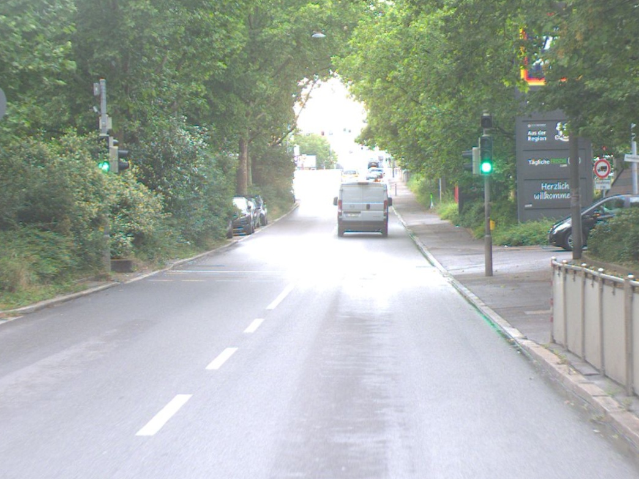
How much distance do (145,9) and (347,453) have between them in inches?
1453

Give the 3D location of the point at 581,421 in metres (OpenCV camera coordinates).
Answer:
(1.87, 1.29, 14.92)

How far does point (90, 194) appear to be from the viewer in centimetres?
3728

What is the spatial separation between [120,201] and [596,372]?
74.3 ft

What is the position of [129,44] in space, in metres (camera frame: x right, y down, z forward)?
(-4.50, -4.61, 49.97)

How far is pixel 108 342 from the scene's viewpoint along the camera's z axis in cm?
2398

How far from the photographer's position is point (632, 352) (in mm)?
17191

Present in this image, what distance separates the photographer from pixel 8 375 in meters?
19.1

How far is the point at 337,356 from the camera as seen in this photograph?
71.6 feet

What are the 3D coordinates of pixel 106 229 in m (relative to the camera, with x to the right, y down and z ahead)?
(-3.99, -0.18, 39.58)

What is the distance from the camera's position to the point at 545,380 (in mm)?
18786

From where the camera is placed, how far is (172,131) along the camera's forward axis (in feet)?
196

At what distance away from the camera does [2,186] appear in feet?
110

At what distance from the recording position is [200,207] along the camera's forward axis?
60.3 m

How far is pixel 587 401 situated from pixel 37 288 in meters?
14.9

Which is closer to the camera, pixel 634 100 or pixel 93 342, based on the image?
pixel 93 342

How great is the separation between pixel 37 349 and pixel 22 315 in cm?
590

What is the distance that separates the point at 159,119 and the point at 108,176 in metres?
18.0

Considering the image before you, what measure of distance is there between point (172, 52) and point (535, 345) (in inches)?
1220
